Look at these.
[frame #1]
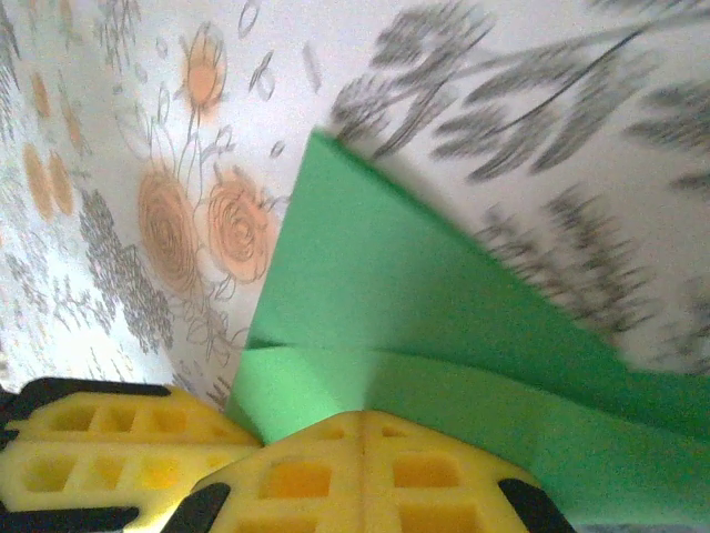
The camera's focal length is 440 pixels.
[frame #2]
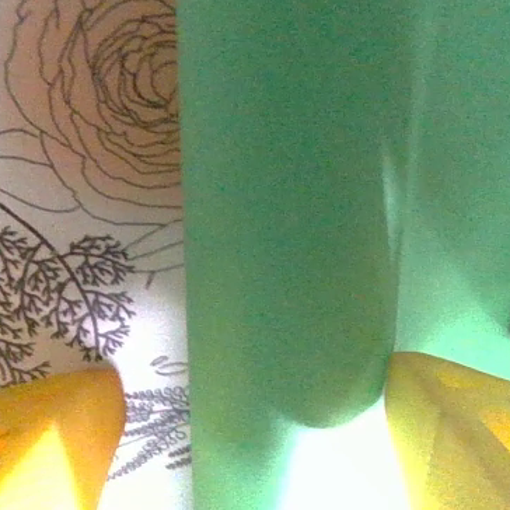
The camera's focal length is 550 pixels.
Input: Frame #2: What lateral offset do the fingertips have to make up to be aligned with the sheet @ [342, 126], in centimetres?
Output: 1.3 cm right
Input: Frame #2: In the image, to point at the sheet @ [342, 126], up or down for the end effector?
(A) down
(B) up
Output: (B)
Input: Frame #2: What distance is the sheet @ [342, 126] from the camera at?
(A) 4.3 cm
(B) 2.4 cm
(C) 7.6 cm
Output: (C)
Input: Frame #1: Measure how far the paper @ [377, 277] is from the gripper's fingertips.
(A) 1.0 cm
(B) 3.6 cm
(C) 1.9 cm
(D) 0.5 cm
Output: (B)
